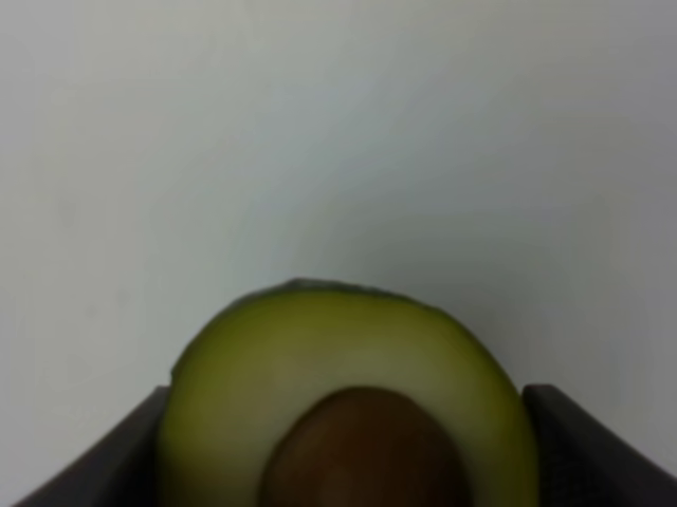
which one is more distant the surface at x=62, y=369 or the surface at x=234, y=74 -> The surface at x=62, y=369.
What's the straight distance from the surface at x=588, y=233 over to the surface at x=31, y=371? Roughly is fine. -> Around 0.16 m.
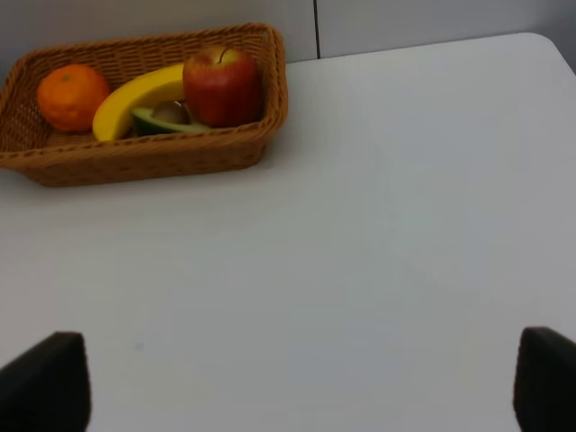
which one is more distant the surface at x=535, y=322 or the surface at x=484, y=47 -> The surface at x=484, y=47.
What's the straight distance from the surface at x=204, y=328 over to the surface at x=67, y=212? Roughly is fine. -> Around 0.20 m.
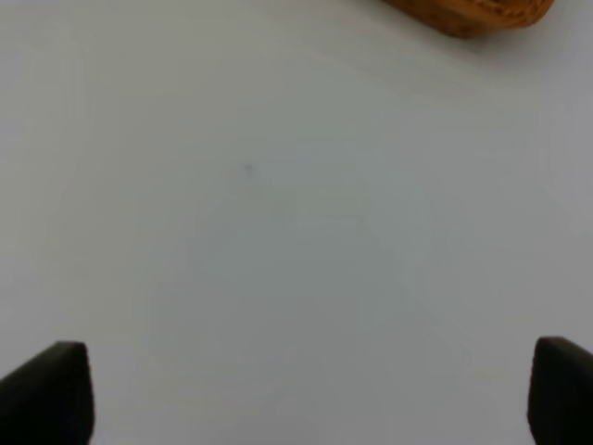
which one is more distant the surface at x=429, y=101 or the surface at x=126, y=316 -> The surface at x=429, y=101.
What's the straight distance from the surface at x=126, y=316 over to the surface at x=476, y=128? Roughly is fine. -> Around 0.29 m.
